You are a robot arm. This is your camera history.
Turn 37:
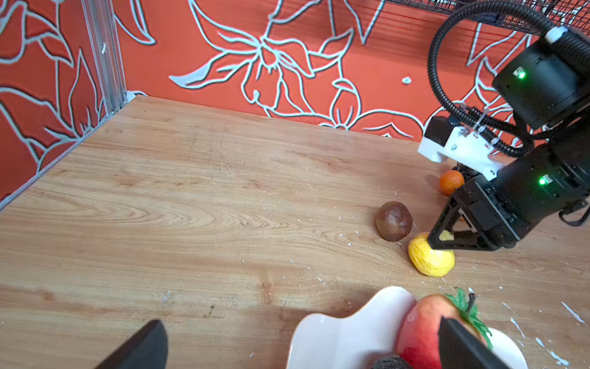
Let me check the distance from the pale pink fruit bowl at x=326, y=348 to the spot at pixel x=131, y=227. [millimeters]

271 millimeters

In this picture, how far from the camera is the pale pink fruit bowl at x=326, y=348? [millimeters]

236 millimeters

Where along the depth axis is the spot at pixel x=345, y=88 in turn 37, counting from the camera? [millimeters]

616 millimeters

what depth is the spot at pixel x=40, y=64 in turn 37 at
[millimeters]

431 millimeters

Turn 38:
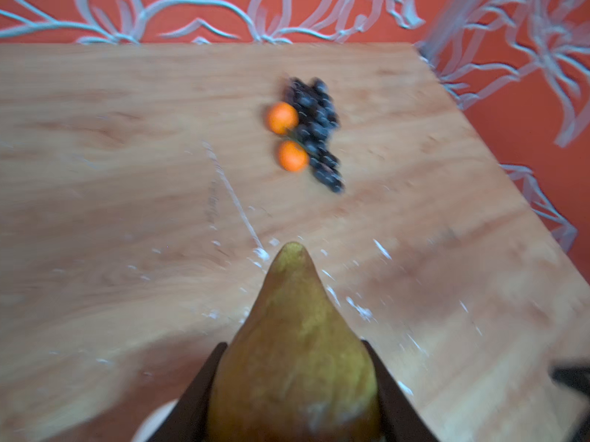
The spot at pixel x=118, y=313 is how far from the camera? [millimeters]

246 millimeters

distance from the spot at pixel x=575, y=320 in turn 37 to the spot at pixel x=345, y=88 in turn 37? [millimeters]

514 millimeters

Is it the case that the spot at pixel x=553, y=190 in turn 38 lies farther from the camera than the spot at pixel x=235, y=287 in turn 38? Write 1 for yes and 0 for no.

1

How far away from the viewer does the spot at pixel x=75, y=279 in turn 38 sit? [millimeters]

246 millimeters

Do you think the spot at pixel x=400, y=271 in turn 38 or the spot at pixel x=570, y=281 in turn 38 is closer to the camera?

the spot at pixel x=400, y=271 in turn 38

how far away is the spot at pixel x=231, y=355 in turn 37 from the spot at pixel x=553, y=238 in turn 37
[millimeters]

557 millimeters

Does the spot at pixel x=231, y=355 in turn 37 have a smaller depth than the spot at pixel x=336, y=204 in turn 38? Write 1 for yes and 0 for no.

1

